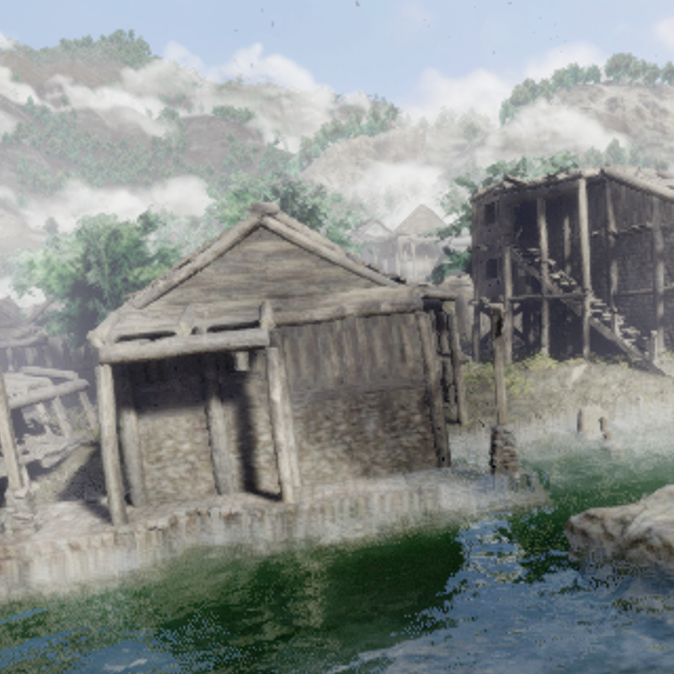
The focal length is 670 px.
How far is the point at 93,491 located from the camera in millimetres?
26793

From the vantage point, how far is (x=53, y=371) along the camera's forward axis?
33.2 metres

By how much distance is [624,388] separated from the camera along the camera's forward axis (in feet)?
91.3

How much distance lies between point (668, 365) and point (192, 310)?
2090 cm

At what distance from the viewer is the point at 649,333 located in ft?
94.5

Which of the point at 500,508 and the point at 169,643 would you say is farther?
the point at 500,508

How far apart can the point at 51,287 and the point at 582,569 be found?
36.9 meters

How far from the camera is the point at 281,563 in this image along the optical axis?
17.7 m

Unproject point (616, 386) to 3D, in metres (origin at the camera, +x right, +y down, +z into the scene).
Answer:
(12.30, 2.21, 28.34)

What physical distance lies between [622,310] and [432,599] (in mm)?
22737

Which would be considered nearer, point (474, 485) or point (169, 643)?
point (169, 643)

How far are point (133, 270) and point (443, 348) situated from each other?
2192 cm

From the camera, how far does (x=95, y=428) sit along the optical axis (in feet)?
107

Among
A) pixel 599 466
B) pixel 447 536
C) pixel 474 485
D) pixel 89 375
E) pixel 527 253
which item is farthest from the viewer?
pixel 89 375

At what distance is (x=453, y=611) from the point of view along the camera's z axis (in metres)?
13.2

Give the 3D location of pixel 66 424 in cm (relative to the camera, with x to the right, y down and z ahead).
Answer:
(-1168, 405, 3097)

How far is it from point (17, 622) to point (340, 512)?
27.6 ft

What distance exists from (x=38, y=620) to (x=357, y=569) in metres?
7.86

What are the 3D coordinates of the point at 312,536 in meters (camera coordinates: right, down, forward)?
(-0.65, 5.69, 18.72)

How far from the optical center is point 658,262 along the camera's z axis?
30.5m

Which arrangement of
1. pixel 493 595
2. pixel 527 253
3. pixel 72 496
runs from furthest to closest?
pixel 527 253
pixel 72 496
pixel 493 595

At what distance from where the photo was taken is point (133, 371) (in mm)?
21412

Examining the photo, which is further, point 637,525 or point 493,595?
point 493,595
